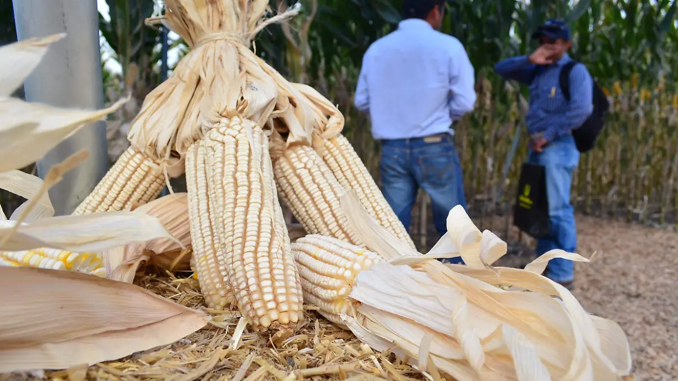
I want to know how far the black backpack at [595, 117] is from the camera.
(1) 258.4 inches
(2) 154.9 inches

2

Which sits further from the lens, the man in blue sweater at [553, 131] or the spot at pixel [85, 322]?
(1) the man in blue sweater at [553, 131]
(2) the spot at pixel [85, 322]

1

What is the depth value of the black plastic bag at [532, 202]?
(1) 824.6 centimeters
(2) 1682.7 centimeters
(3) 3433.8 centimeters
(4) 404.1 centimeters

4

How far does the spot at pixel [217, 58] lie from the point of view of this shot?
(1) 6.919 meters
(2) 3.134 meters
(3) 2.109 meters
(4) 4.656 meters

3

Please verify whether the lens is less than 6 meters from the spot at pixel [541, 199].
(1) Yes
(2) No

1

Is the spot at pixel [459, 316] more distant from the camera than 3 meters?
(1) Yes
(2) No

2

